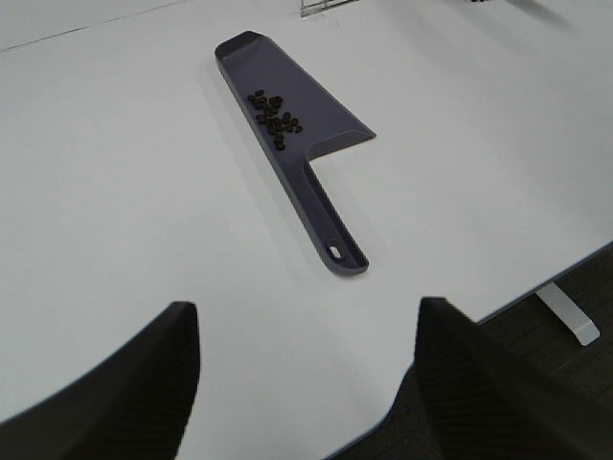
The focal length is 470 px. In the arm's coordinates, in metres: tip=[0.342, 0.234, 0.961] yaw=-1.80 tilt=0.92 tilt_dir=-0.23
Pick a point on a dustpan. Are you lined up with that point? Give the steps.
Dustpan: at (298, 126)
Spot straight below the gripper: (297, 433)
Error right in the picture: about -0.002 m
Error up in the picture: about 0.251 m
Picture right, in the arm's axes = (cos(yaw), sin(yaw)) = (cos(-1.80), sin(-1.80)) = (-0.227, -0.974)
Picture up, in the arm's axes = (-sin(yaw), cos(yaw)) = (0.974, -0.227)
Move = error right * picture right + error up * picture up = -0.002 * (-0.227, -0.974) + 0.251 * (0.974, -0.227) = (0.245, -0.055) m
Target = tip + move = (0.342, 0.234) + (0.245, -0.055) = (0.587, 0.179) m
Distance to move = sqrt(0.245^2 + (-0.055)^2) = 0.251 m
Lined up (within 0.02 m)? 0.251 >= 0.02, so no
